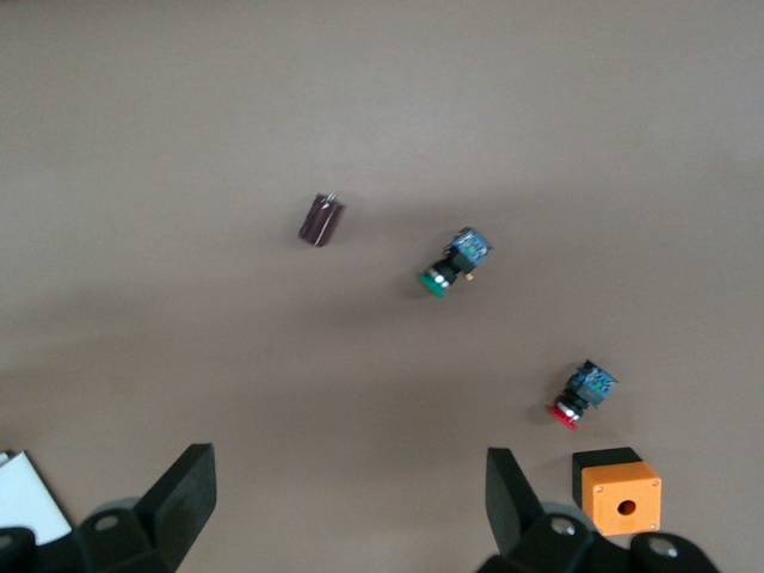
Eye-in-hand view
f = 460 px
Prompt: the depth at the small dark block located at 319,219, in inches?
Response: 19.1 inches

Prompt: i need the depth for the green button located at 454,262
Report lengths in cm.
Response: 49.6 centimeters

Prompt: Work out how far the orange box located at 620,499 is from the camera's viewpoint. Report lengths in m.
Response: 0.521 meters

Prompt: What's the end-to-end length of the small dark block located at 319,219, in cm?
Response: 5.8 centimeters

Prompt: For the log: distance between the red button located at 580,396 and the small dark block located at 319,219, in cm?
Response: 36.1 centimeters

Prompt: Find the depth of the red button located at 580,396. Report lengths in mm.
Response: 535 millimeters

